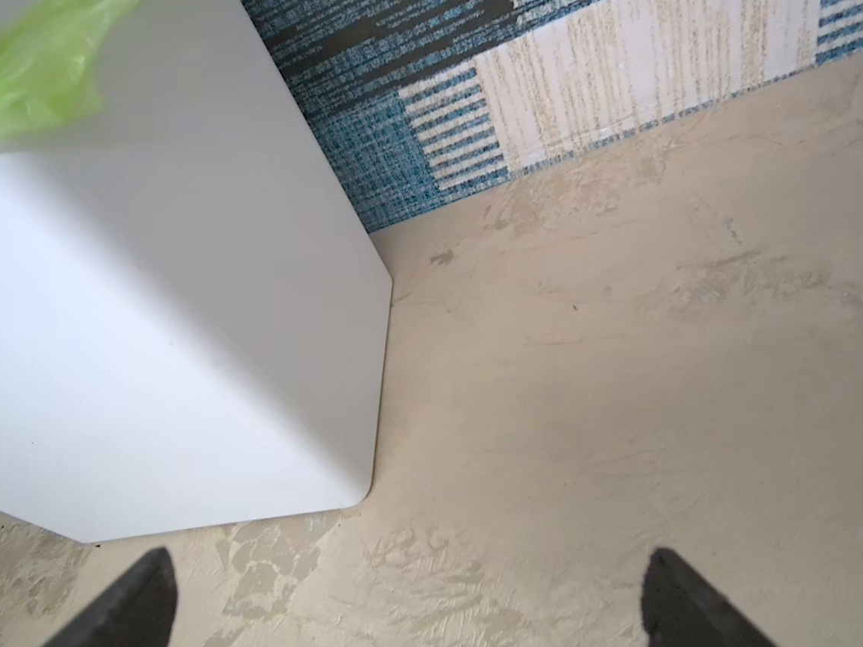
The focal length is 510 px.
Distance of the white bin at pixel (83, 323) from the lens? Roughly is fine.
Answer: 197mm
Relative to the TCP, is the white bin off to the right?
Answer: nope
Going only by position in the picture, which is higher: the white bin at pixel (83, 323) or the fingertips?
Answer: the white bin at pixel (83, 323)
